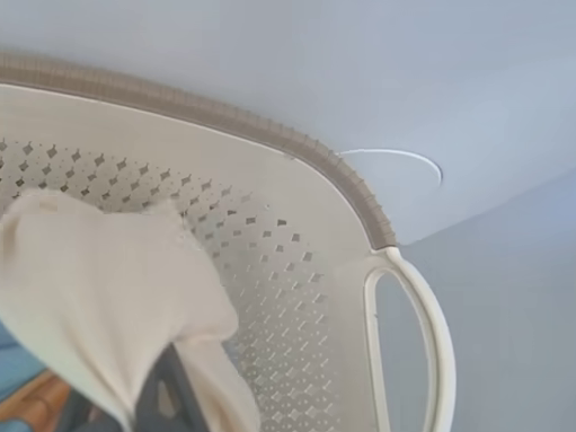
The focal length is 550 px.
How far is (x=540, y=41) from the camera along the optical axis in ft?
0.845

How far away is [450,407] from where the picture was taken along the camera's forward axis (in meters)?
0.239

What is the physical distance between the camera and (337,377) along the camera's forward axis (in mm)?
273

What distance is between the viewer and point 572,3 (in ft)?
0.783

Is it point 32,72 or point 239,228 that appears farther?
point 239,228

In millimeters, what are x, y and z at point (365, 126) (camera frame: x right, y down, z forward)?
(37, -44, 304)

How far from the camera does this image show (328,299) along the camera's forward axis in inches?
11.19

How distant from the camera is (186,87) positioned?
252 millimetres

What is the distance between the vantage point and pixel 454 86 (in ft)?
0.917

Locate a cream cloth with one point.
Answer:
(102,282)

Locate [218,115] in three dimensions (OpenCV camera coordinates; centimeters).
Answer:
(-3.2, -4.6, 25.8)

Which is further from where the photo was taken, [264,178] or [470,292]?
[470,292]

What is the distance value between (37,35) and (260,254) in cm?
16.0

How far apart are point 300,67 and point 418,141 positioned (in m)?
0.099

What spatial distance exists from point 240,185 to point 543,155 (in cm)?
17.7

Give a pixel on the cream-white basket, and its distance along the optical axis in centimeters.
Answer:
[58, 75], 21.7 centimeters

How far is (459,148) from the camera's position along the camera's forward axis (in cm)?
33.6

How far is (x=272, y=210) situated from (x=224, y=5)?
115 millimetres

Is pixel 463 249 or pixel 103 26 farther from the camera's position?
pixel 463 249
